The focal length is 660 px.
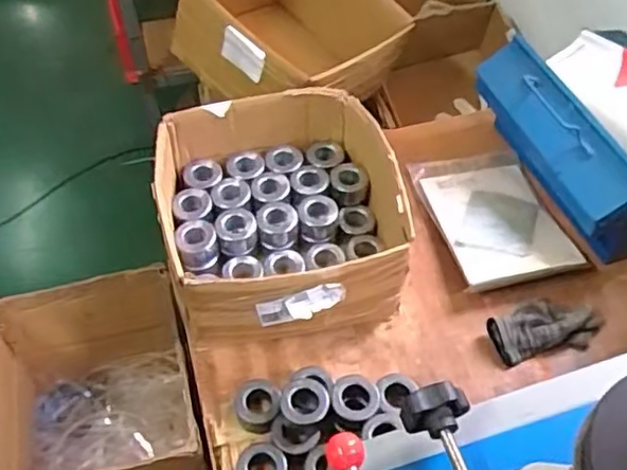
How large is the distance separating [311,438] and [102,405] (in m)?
0.459

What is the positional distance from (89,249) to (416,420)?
1.434m

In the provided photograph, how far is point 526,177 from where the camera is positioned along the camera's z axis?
117.5 cm

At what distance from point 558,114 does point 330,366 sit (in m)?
0.496

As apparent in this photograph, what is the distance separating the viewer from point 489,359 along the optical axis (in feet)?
3.104

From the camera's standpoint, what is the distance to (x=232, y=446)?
33.93 inches

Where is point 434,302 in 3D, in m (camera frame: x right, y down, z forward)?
(0.183, 0.101, 1.018)

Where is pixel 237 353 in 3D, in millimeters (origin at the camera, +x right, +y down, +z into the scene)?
(-109, 169, 952)

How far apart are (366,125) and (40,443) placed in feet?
2.405

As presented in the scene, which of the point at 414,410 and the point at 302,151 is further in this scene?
the point at 302,151

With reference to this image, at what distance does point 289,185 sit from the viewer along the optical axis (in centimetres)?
104.5

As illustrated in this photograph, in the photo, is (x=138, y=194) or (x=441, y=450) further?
(x=138, y=194)

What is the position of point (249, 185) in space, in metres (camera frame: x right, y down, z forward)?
(-0.101, -0.078, 1.041)

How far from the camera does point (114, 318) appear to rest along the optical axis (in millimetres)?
1079

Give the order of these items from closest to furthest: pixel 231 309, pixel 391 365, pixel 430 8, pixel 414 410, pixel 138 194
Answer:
pixel 414 410 < pixel 231 309 < pixel 391 365 < pixel 430 8 < pixel 138 194

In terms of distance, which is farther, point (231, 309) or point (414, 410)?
point (231, 309)

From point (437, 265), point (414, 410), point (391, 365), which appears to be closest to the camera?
point (414, 410)

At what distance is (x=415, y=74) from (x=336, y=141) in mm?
551

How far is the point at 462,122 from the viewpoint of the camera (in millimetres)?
1231

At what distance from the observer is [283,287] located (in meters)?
0.826

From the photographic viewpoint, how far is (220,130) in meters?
1.035

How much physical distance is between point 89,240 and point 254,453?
120.0 centimetres

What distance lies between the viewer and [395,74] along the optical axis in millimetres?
1553
